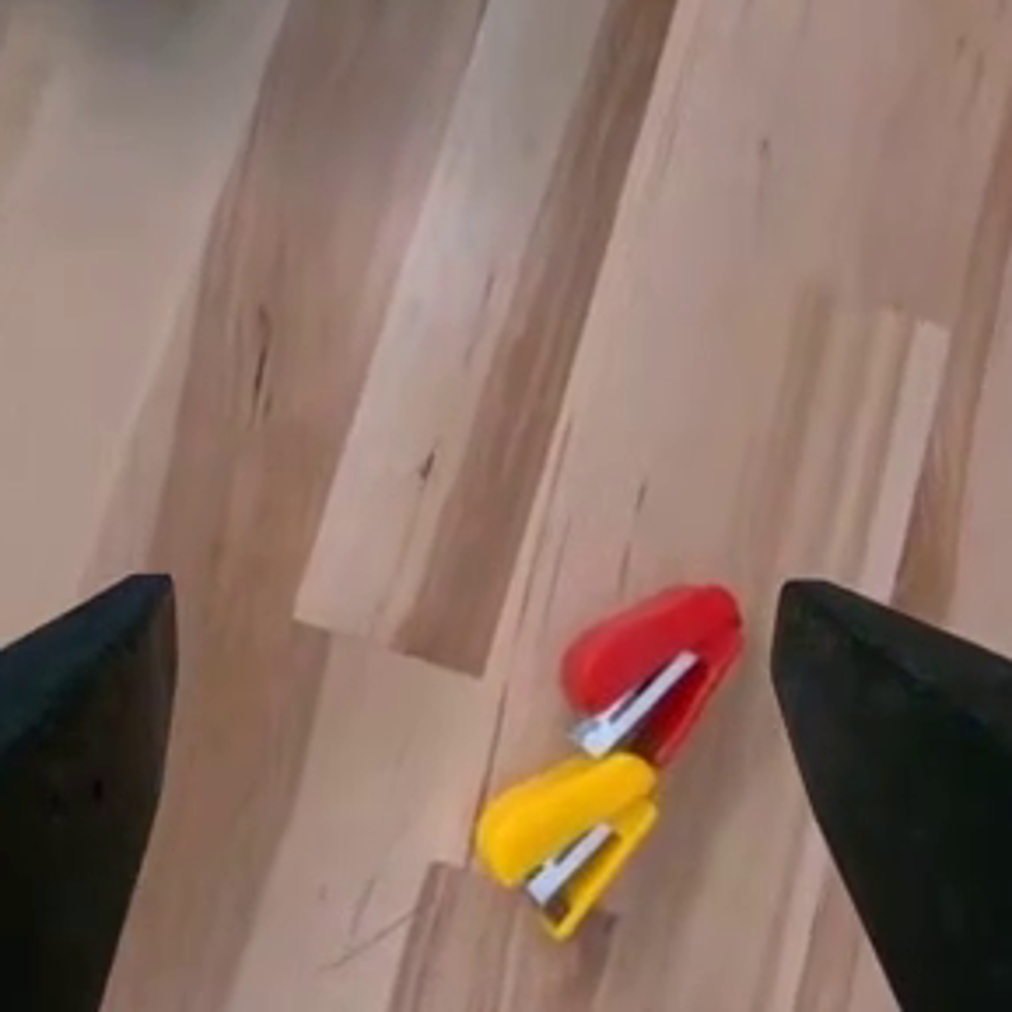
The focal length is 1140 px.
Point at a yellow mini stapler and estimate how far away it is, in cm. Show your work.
Location: (562, 828)
Opposite edges: (516, 883), (640, 759)
Apparent size = √((640 - 516)² + (883 - 759)²) = 175 px
Physical size ≈ 3.6 cm
Depth = focal length · physical size / apparent size = 1140 · 3.6 / 175 = 23.5 cm
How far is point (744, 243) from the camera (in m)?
0.273
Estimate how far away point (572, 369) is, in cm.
26.3
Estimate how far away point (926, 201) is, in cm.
28.1
